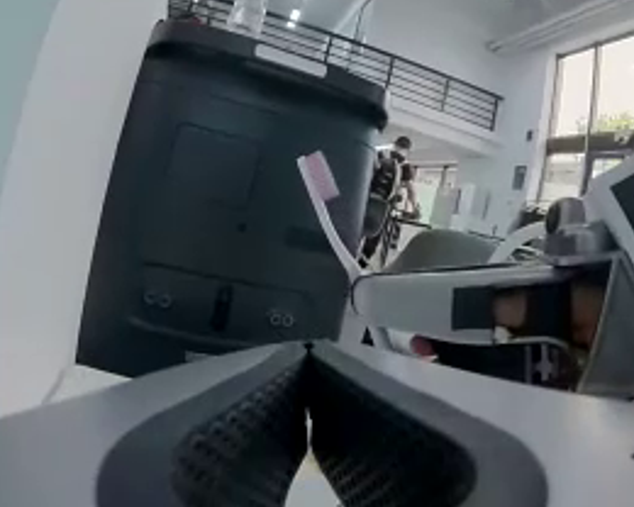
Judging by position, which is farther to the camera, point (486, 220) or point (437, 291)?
point (486, 220)

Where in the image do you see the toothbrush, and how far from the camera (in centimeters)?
[315, 179], 22.1 centimeters

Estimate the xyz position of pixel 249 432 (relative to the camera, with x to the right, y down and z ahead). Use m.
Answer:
(-0.015, 0.043, 0.086)

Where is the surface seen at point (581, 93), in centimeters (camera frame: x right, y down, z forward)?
(427.4, -231.1, 478.8)

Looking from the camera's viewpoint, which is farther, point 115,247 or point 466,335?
point 115,247

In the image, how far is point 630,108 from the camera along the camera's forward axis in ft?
13.29

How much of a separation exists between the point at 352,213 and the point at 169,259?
1.169ft

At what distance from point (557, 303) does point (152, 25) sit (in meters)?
0.49

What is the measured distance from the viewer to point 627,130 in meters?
4.11

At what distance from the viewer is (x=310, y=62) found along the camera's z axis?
1.820 ft

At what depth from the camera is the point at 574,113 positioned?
4934 millimetres

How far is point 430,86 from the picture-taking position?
5683 mm

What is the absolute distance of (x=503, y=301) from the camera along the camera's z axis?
15.7cm

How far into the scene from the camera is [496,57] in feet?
18.47

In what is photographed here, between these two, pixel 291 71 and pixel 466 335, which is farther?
pixel 291 71

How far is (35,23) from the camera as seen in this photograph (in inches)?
6.90

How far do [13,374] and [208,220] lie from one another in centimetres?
40.3

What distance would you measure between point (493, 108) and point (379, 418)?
7.17 m
